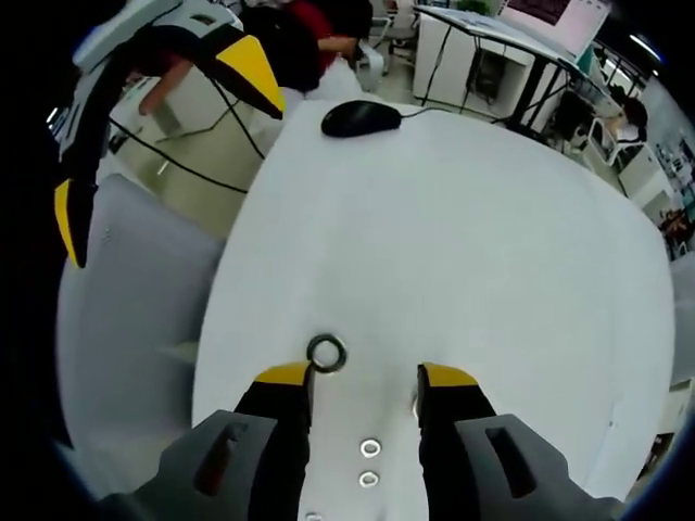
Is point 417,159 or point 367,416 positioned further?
point 417,159

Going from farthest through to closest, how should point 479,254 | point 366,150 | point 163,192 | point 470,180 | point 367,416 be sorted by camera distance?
point 163,192 > point 366,150 > point 470,180 > point 479,254 > point 367,416

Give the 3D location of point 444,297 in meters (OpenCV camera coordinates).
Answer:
(0.080, 0.029, 0.195)

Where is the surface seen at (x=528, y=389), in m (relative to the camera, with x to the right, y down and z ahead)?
(0.172, 0.123, 0.157)

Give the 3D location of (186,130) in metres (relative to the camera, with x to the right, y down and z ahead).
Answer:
(-1.577, -1.262, 1.436)

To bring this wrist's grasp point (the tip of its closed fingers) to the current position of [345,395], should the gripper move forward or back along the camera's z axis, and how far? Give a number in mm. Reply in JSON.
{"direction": "forward", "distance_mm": 46}

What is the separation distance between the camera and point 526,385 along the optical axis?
0.521 ft

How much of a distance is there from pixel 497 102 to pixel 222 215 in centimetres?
212.3

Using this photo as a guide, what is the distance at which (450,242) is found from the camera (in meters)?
0.21

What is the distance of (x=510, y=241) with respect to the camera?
0.21 m

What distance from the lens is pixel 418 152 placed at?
0.26m

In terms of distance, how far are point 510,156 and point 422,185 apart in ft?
0.55

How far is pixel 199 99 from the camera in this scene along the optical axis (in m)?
1.21

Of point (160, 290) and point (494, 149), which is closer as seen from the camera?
point (160, 290)

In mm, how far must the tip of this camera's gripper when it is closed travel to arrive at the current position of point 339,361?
60

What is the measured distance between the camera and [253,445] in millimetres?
45

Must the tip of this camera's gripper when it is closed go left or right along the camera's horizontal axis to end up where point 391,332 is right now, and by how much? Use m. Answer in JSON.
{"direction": "right", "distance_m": 0.026}

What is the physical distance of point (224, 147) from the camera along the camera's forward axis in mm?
1322

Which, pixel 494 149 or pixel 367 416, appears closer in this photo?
pixel 367 416

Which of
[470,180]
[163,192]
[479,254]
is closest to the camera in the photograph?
[479,254]

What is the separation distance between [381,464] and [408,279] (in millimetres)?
173

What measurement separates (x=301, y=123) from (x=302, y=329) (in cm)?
28.4

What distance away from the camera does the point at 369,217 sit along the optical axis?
0.740 feet

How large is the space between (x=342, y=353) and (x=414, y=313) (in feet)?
0.23

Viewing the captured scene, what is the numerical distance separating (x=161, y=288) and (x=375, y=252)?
22.4 centimetres

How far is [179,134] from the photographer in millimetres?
1492

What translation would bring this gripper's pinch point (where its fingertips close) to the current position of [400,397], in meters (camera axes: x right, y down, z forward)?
(0.033, 0.048, 0.043)
